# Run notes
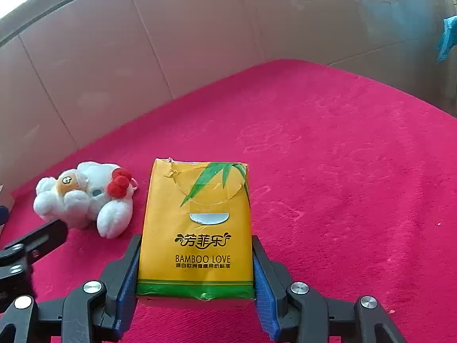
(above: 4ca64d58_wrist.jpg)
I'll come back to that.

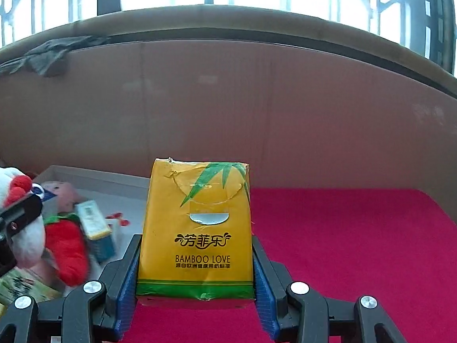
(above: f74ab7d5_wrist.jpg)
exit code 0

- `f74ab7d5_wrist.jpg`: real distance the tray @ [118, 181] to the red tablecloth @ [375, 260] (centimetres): 42
